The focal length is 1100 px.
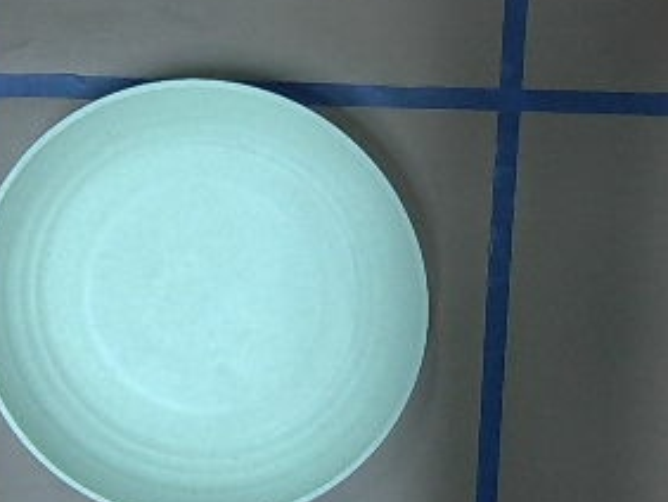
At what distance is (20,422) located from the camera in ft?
1.610

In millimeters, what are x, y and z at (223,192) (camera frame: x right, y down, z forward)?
(-50, -26, 492)

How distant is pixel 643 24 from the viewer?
479 millimetres

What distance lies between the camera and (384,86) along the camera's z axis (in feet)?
1.590

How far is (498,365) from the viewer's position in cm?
51.1

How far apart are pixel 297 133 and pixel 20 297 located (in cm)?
14.6

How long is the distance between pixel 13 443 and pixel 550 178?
0.279 metres

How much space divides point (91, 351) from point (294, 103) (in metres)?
0.152

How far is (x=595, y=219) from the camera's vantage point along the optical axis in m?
0.497

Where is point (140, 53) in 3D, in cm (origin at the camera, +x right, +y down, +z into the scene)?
(-8.6, -8.8, 48.2)

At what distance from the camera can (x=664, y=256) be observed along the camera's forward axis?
50.0 centimetres

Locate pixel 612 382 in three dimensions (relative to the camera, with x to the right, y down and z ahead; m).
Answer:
(0.129, 0.061, 0.513)

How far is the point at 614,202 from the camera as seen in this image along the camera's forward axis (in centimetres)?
49.5

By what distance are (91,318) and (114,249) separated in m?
0.034

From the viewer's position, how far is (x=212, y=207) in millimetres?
493

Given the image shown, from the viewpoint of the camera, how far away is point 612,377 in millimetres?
512

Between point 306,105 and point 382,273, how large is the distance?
0.270 feet

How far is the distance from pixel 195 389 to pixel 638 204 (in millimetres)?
219
